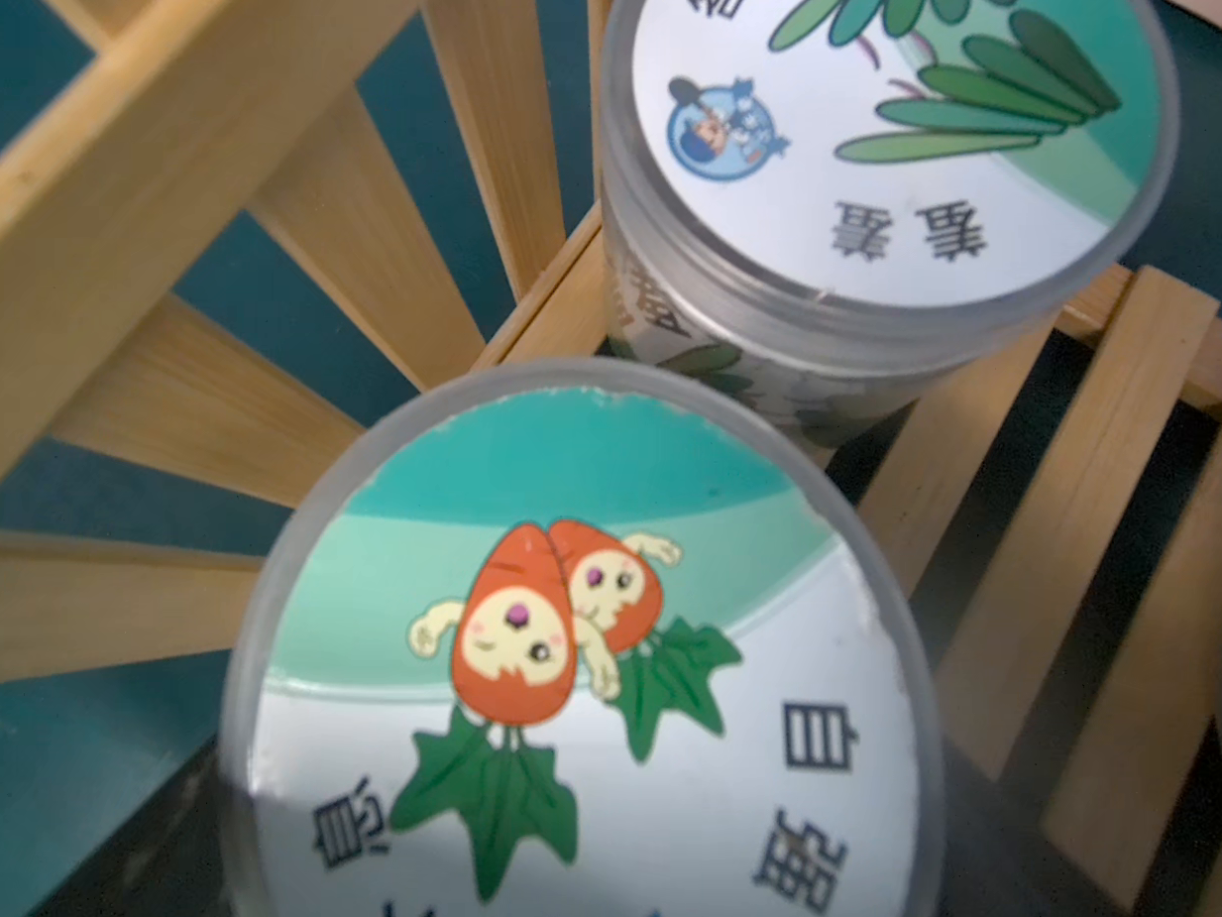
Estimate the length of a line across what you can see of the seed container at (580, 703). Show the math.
True size ~ 8.1 cm
Opposite edges: (226, 687), (930, 687)
Size in the image = 930 - 226 = 704 px
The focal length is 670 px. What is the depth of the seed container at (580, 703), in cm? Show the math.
Depth = focal length * true size / size in the image = 670 * 8.1 / 704 = 7.7 cm
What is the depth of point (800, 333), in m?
0.10
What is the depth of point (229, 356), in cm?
9.9
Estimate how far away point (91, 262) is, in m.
0.07
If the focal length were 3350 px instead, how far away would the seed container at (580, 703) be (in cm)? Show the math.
Depth = focal length * true size / size in the image = 3350 * 8.1 / 704 = 38.5 cm
